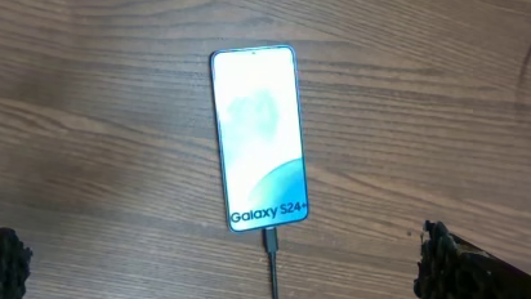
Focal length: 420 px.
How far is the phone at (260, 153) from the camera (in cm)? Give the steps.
Physical size ≈ 15.5 cm
Endpoints: (252, 48), (267, 226)
Size in the image = √((267 - 252)² + (226 - 48)²) = 179 px
Distance = focal length · physical size / size in the image = 420 · 15.5 / 179 = 36.4 cm
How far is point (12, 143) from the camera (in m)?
0.326
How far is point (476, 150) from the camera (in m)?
0.430
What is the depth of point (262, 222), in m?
0.366
